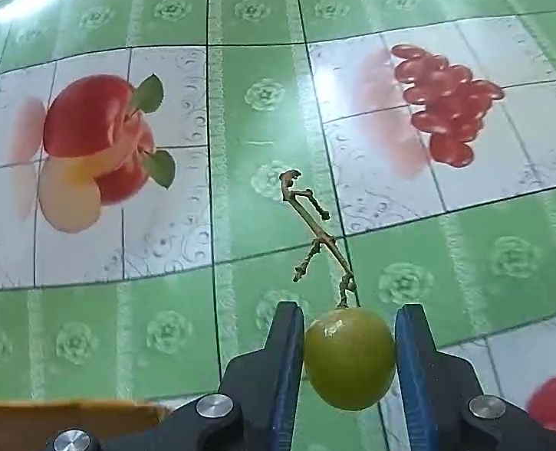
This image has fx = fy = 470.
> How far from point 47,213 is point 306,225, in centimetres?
roughly 13.5 centimetres
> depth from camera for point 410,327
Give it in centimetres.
roughly 10.5 centimetres
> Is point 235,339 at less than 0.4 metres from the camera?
yes
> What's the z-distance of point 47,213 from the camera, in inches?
roughly 8.9 inches
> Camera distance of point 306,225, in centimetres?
roughly 21.3 centimetres
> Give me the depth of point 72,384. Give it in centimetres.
roughly 19.6 centimetres
